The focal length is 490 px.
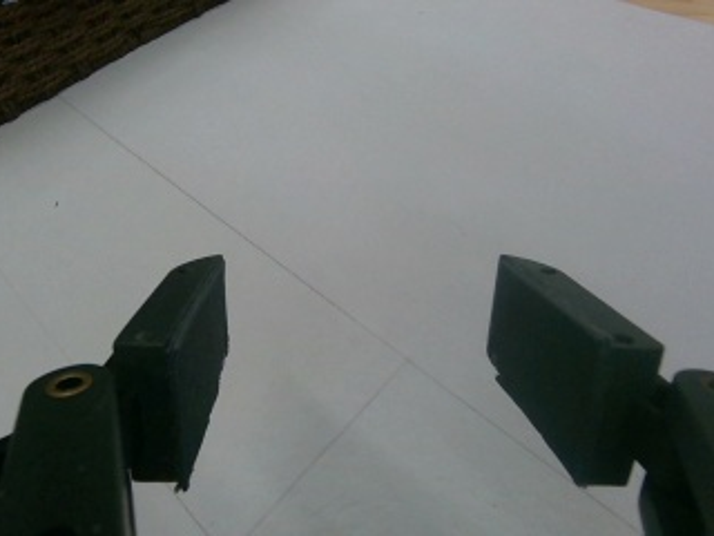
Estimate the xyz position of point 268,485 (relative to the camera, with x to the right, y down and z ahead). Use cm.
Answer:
(-3.0, 7.4, 16.3)

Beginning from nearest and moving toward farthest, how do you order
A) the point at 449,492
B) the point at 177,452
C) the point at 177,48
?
1. the point at 177,452
2. the point at 449,492
3. the point at 177,48

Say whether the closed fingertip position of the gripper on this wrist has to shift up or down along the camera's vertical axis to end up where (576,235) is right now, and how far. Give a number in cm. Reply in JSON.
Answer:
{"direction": "up", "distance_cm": 2.1}

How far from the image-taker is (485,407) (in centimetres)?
17.8

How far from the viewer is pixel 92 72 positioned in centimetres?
30.7

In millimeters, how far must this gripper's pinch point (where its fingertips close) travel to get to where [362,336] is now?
86

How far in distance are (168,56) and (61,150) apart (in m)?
0.101

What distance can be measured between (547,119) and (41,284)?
0.270 m

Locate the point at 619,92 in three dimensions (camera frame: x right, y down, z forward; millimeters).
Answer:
(144, -97, 280)

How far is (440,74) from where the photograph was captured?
29.6cm

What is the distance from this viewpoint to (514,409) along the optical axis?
17.7 cm

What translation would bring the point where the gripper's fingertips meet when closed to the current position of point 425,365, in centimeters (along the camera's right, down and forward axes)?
(2.6, 3.1, 7.5)

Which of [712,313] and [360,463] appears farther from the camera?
[712,313]

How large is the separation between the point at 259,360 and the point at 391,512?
73 mm

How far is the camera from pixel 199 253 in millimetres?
222

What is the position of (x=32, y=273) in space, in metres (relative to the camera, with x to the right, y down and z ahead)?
(-0.155, 0.003, 0.218)

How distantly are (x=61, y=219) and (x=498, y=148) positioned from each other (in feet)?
0.749

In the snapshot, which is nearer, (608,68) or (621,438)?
(621,438)

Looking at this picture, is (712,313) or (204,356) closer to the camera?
(204,356)

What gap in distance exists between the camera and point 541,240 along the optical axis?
0.726 ft

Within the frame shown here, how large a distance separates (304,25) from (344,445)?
0.285m

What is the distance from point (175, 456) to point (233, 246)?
0.525ft

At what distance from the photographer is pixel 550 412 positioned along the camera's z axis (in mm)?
86

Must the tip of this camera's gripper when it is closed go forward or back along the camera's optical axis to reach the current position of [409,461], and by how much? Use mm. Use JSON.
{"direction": "forward", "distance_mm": 55}

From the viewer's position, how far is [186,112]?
28.4 cm

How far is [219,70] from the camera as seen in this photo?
1.009 ft

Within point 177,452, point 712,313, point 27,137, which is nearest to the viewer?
point 177,452
